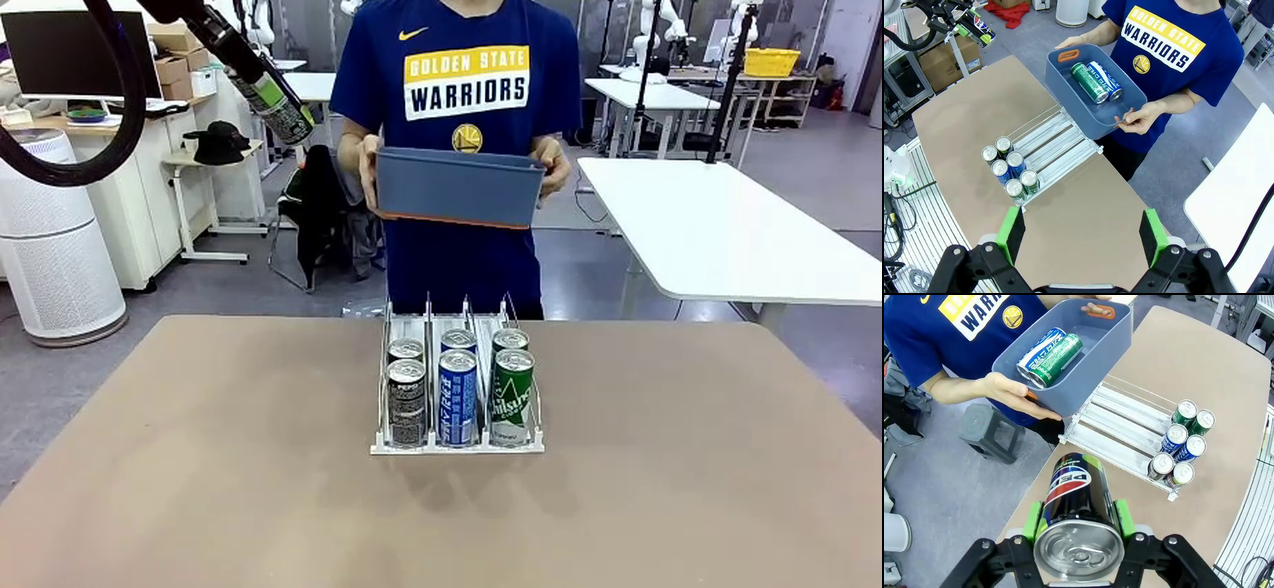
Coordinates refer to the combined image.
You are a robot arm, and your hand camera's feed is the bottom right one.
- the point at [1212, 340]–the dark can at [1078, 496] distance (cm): 91.2
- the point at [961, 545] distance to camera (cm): 155.5
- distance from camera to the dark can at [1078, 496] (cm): 12.4
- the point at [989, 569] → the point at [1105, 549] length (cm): 6.3
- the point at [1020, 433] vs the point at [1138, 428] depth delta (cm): 111.1
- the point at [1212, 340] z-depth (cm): 70.2
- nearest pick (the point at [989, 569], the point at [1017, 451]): point at [989, 569]
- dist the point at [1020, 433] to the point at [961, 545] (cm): 110.5
